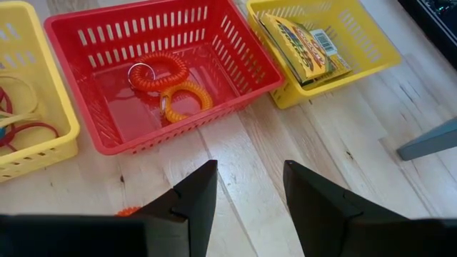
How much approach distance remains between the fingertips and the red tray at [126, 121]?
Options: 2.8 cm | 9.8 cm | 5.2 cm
9.8 cm
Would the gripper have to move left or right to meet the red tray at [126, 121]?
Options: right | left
left
